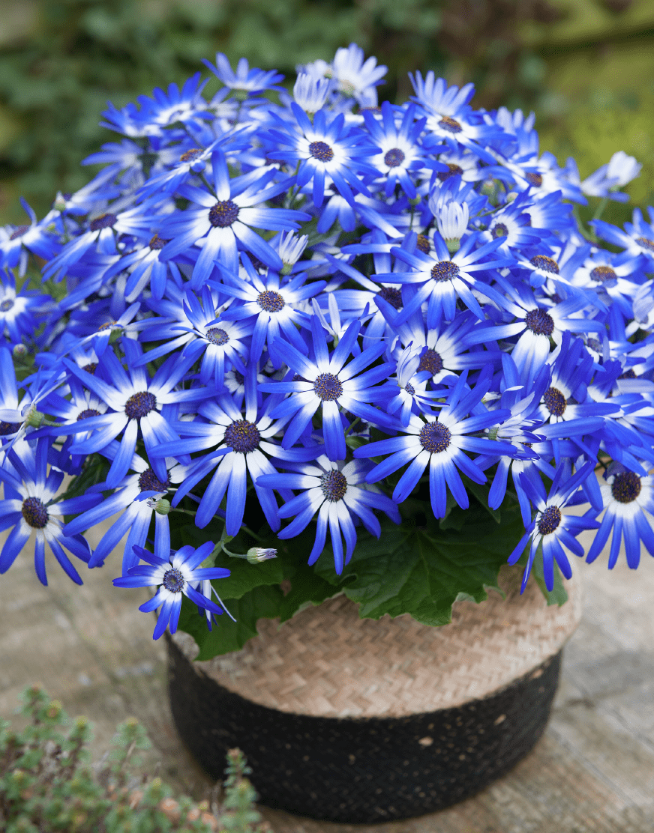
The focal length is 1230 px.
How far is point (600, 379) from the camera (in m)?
0.495
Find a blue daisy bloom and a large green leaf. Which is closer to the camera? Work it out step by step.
Blue daisy bloom: at (230, 454), depth ≈ 47.2 cm
Large green leaf: at (425, 568), depth ≈ 53.1 cm
Compare the depths: 47.2 < 53.1
Closer: blue daisy bloom
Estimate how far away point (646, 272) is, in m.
0.549
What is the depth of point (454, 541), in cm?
53.4
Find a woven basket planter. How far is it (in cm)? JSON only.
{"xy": [379, 701], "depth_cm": 55.9}
